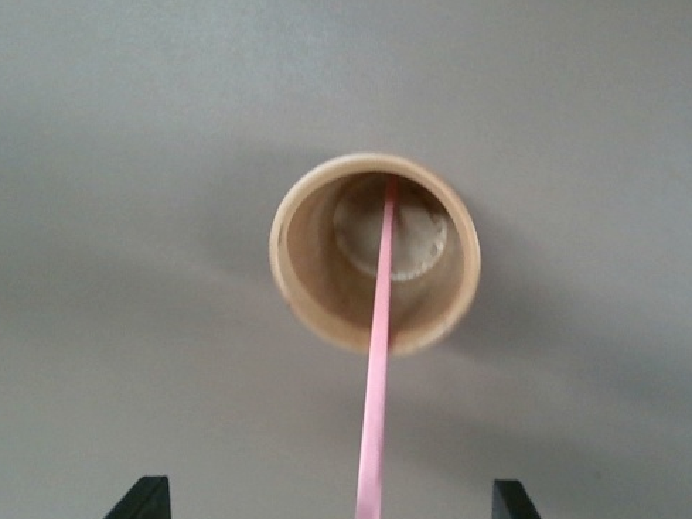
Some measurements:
**Estimate depth: the spot at (x=493, y=9). Use meters.**
0.304 m

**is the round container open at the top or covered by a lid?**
open at the top

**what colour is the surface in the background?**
plain grey

**Is the spot at (x=627, y=187) less than 0.2 m away from where the picture was taken?**
no

**Can you tell if the pink chopstick seen at (x=377, y=406) is closer to the camera than the spot at (x=558, y=214)?**
yes

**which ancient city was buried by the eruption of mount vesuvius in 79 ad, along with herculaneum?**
pompeii

**Estimate depth: the spot at (x=607, y=171). Use meters.**
0.308 m

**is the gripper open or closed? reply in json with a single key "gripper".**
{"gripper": "open"}

